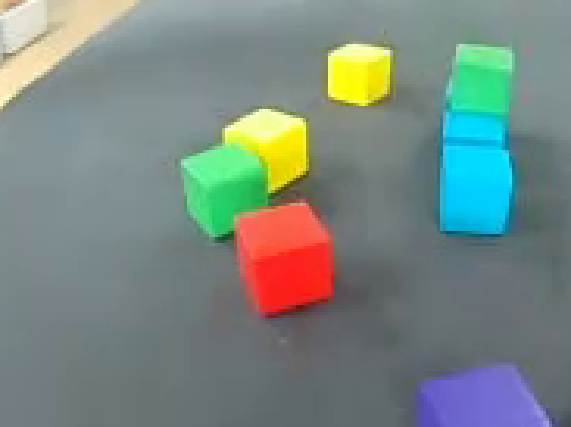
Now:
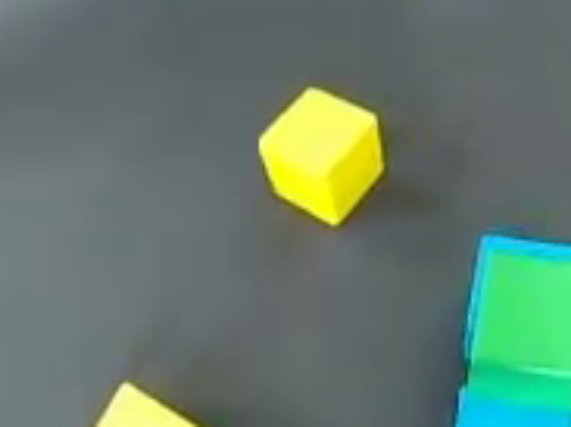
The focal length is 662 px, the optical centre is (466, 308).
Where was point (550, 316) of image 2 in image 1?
[487, 56]
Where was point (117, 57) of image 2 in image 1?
[212, 57]
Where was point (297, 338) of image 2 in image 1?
[346, 135]
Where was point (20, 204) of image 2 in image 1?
[152, 101]
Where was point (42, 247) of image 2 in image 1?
[172, 113]
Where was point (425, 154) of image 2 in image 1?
[411, 87]
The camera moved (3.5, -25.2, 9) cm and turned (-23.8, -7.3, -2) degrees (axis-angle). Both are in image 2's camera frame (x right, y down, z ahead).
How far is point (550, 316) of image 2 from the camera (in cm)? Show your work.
Match in image 1: (487, 56)
Lens distortion: too large to triangulate
Estimated depth ≈ 15.2 cm
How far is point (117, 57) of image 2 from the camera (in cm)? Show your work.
Match in image 1: (212, 57)
Lens distortion: too large to triangulate
Estimated depth ≈ 27.0 cm
